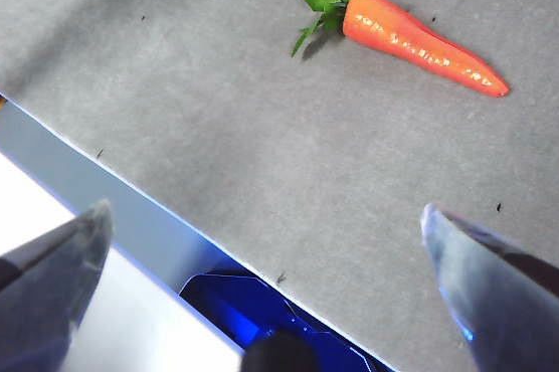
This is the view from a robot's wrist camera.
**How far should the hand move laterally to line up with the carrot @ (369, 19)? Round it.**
8 cm to the right to line up with the carrot @ (369, 19).

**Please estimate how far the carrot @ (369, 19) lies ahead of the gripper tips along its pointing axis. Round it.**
Looks like 26 cm.

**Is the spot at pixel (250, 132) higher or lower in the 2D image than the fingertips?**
The spot at pixel (250, 132) is higher in the 2D image.

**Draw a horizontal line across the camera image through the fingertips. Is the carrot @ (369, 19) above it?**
Yes.

